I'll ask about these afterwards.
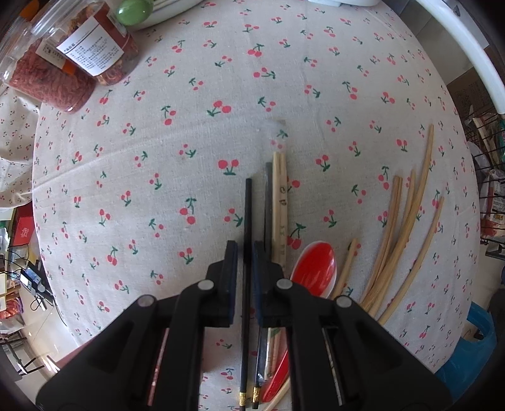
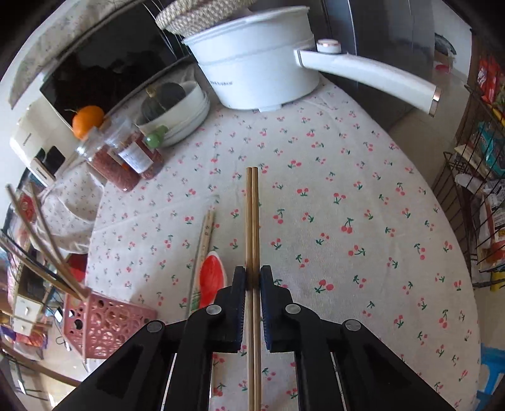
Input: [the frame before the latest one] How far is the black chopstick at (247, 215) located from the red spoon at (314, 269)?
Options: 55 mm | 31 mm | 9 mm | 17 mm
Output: 55 mm
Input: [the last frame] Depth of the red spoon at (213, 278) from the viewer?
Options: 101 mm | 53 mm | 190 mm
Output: 190 mm
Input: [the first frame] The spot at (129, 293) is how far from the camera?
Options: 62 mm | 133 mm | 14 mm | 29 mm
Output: 133 mm
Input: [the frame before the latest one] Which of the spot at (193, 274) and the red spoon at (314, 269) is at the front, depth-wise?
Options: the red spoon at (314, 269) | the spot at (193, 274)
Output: the red spoon at (314, 269)
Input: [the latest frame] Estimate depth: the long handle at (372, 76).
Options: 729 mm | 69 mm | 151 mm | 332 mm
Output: 151 mm
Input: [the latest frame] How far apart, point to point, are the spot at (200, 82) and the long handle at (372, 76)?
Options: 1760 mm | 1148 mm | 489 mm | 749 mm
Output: 489 mm
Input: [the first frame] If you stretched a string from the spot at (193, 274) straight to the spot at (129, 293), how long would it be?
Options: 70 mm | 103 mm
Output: 70 mm
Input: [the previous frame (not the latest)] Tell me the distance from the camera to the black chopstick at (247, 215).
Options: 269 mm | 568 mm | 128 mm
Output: 128 mm
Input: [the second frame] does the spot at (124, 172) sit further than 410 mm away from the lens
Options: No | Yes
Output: No
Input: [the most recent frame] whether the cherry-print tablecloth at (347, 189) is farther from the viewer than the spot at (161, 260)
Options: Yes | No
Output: No
